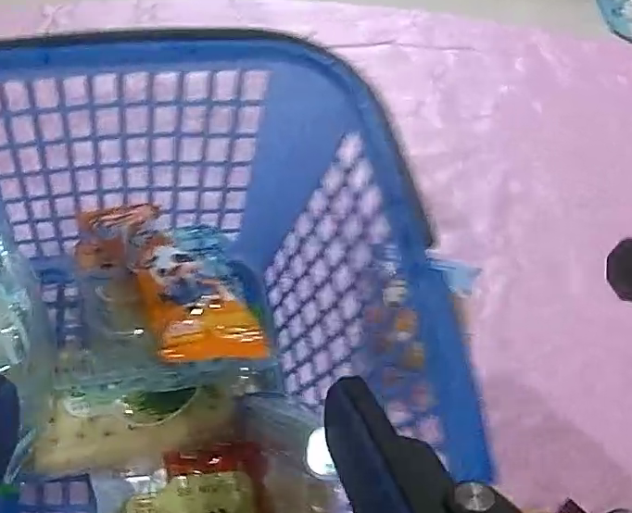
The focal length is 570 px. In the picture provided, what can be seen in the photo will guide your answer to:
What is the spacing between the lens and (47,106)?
7.31 inches

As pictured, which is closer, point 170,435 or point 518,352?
point 170,435

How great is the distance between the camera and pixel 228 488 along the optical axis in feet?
0.744

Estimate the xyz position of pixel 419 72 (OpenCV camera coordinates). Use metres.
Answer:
(0.081, -0.133, 0.404)

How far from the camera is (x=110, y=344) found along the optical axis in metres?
0.207

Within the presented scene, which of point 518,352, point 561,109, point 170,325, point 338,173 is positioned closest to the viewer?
point 170,325

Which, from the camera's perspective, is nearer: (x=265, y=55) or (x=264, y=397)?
(x=265, y=55)

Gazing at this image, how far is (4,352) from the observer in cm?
16.3

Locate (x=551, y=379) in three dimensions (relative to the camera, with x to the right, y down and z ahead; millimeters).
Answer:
(142, 70, 309)

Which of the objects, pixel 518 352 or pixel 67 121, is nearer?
pixel 67 121

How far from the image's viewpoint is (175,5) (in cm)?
37.8

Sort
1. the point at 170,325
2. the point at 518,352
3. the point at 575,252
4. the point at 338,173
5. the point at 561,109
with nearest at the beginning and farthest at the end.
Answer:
the point at 170,325, the point at 338,173, the point at 518,352, the point at 575,252, the point at 561,109

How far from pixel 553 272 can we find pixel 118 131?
0.278 metres

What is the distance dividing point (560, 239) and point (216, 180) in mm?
243

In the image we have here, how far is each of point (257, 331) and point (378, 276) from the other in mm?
45

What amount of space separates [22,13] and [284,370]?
1.016 feet

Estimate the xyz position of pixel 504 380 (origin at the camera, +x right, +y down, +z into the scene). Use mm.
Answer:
(107, 67, 300)

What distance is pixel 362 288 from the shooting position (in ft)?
0.625

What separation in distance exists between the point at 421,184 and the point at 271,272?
0.129m

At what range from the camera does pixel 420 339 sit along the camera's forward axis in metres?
0.159

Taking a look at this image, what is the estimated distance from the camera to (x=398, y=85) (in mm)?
389

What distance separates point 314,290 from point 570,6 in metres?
1.638

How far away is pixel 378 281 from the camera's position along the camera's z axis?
181 millimetres
